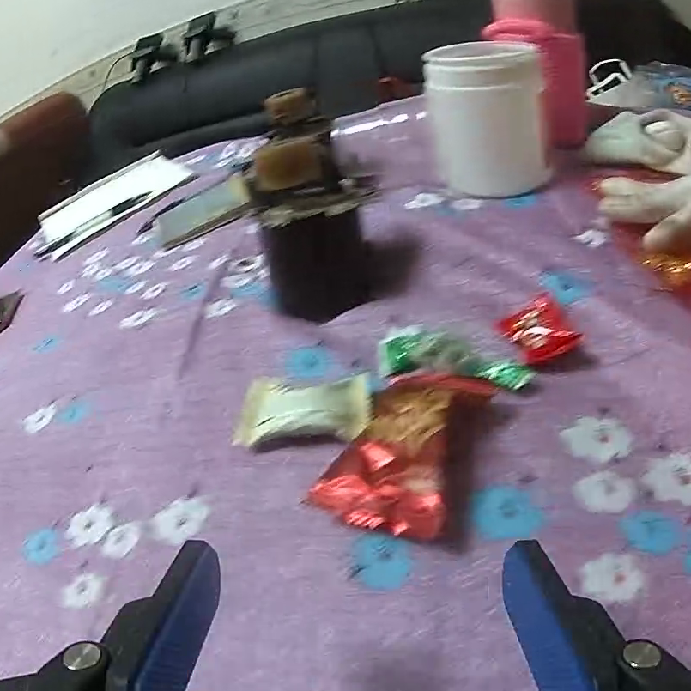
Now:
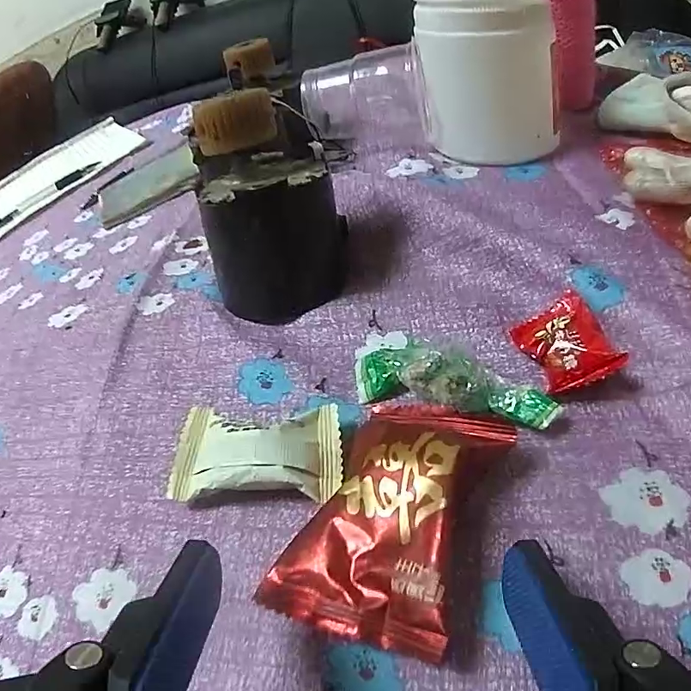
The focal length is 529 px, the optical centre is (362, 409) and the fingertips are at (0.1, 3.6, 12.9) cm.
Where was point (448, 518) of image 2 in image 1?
[444, 441]
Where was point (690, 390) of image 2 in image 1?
[636, 360]
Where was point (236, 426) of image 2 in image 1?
[290, 389]
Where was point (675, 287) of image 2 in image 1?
[632, 287]
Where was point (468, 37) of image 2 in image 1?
[470, 91]
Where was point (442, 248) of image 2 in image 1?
[447, 264]
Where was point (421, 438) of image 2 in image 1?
[426, 390]
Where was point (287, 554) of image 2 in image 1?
[328, 473]
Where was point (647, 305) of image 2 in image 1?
[603, 299]
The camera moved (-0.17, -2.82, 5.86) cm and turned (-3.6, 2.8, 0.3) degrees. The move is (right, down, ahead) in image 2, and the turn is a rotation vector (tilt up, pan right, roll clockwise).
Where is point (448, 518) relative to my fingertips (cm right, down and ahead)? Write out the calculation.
Same point in image 1: (444, 441)
Lens distortion: small
With the camera's turn undone = (444, 441) rotated by (3.6, -2.8, -0.3) degrees = (418, 407)
Parallax in y = 407 - 518 = -111 px
Pixels from centre = 407 - 409 = -2 px
Depth = (focal length * move down - pixels from centre * move ahead) / parallax = (529 * (-2.82) - (-2) * 5.86) / (-111) = (-1491.78 - (-11.72)) / (-111) = -1480.06 / (-111) = 13.3 cm
Right of the camera = (x - centre x) * depth / focal length = (448 - 362) * 13.3 / 529 = 2.2 cm
Down from the camera = (y - centre y) * depth / focal length = (518 - 409) * 13.3 / 529 = 2.7 cm
Offset = (right, down, depth) - fingertips = (2.2, 2.7, 13.3) - (0.1, 3.6, 12.9) = (2.1, -0.9, 0.4) cm
Would closing now pinch that exact spot? maybe
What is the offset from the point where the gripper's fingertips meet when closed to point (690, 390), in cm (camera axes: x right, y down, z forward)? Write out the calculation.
Same point in image 1: (636, 360)
Lens distortion: too large to triangulate
Estimated depth ≈ 15.1 cm
Right of the camera ≈ 10.9 cm
Down from the camera ≈ -0.6 cm
Offset = (right, down, depth) - fingertips = (10.9, -0.6, 15.1) - (0.1, 3.6, 12.9) = (10.8, -4.2, 2.2) cm
Would closing now pinch that exact spot? no
